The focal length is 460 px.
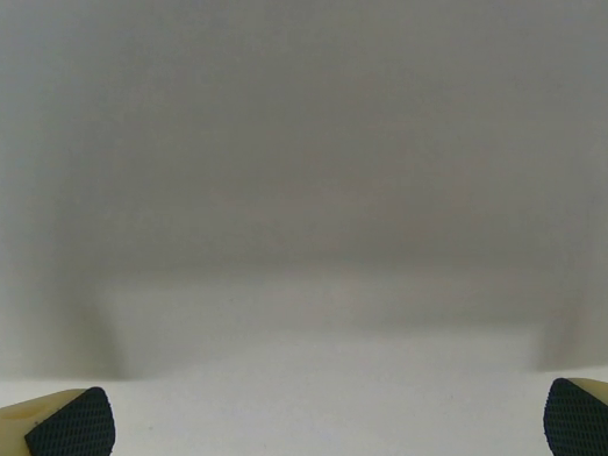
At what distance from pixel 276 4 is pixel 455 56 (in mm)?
33

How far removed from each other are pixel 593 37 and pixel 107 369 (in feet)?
0.40

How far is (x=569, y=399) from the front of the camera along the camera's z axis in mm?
83

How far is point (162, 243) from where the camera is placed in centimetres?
9.4

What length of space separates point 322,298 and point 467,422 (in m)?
0.05

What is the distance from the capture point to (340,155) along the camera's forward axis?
8.7 cm

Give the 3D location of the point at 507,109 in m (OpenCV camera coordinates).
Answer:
(0.038, -0.022, 0.084)

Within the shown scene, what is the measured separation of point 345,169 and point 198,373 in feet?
0.19

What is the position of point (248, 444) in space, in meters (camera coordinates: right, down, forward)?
(-0.014, 0.054, 0.112)

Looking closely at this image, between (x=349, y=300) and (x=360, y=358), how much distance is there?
0.01 metres

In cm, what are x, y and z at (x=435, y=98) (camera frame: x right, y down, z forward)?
(2.4, -2.4, 8.3)

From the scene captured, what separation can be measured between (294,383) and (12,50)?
0.09m

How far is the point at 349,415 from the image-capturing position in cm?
10.8

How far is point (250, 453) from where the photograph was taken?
11.2cm

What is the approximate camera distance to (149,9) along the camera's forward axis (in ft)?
0.26

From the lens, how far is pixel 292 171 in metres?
0.09

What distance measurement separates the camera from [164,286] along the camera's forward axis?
0.10m

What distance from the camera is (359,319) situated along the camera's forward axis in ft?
0.33
